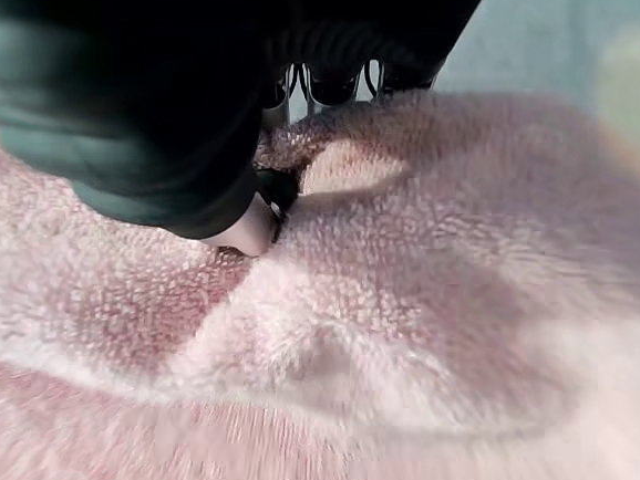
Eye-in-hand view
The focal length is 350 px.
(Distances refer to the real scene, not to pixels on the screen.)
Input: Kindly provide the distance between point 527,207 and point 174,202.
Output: I get 10.5 cm.
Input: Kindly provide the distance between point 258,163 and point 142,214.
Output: I get 3.6 cm.
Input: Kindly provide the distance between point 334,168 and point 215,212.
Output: I get 3.9 cm.
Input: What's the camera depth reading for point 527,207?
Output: Somewhere near 11.4 cm.
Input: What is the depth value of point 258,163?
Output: Close to 9.5 cm.
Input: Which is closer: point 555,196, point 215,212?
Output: Point 215,212 is in front.
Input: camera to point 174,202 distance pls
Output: Roughly 6.7 cm from the viewpoint.
